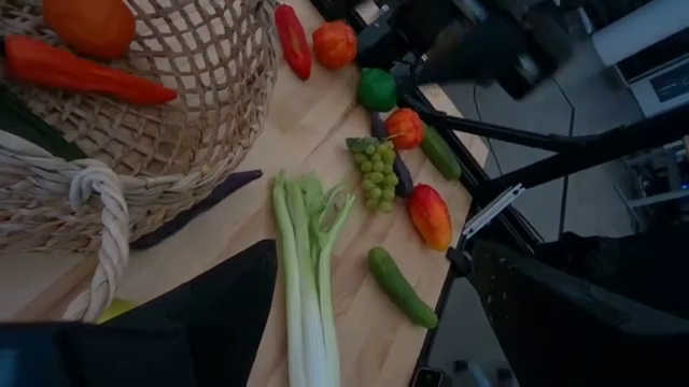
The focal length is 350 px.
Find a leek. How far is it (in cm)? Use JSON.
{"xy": [309, 214], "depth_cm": 48.0}
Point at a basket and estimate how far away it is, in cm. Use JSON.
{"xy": [166, 149], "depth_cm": 39.0}
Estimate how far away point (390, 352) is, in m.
0.507
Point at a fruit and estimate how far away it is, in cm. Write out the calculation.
Position in the image: (405, 125)
Endpoints: (396, 110), (416, 146)
Size in the image = sqrt((416 - 396)**2 + (146 - 110)**2) = 41 px
Physical size ~ 7.5 cm
Depth = focal length * physical size / size in the image = 350 * 7.5 / 41 = 64.0 cm
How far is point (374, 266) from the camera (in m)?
0.509
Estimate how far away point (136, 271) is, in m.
0.343
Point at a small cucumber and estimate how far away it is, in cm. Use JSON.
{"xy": [385, 272], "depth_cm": 50.6}
